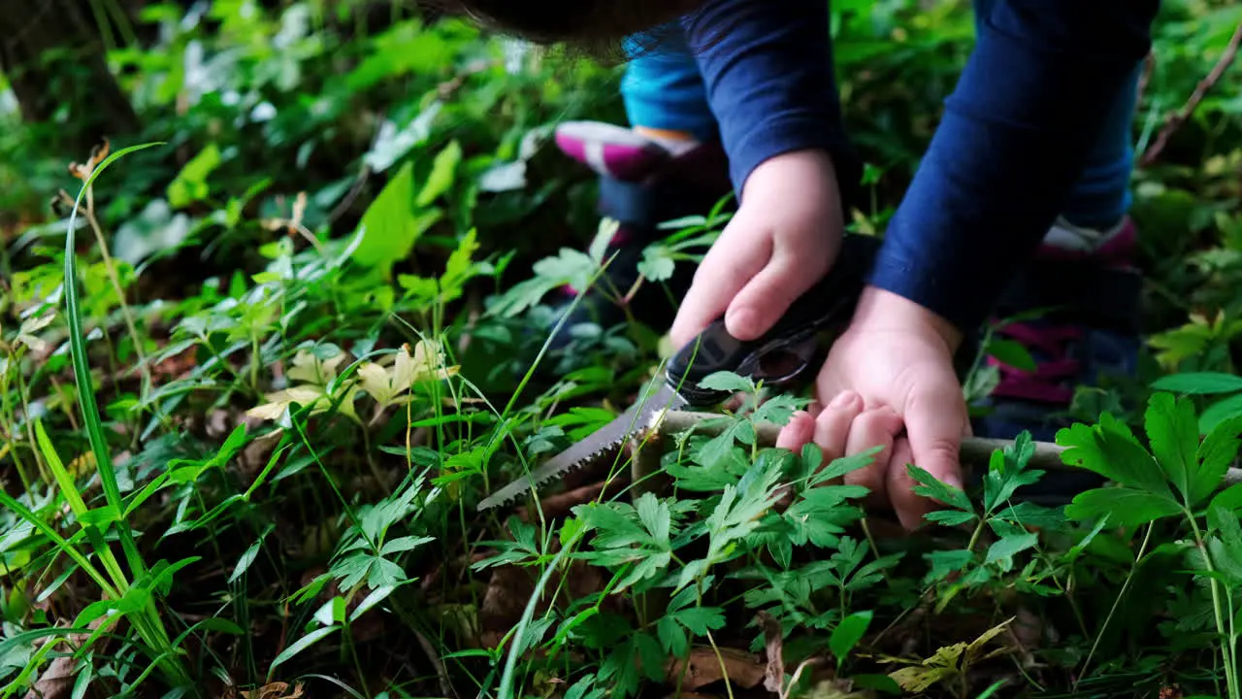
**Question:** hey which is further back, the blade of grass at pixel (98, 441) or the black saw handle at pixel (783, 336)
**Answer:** the black saw handle

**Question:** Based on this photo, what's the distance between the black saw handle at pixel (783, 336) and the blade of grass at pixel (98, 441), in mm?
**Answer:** 303 millimetres

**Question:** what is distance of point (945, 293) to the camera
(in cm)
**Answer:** 63.0 centimetres

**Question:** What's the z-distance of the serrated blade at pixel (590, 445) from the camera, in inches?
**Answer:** 22.2 inches

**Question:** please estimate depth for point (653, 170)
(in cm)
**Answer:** 79.7 centimetres

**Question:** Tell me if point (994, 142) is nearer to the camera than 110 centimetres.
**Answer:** yes

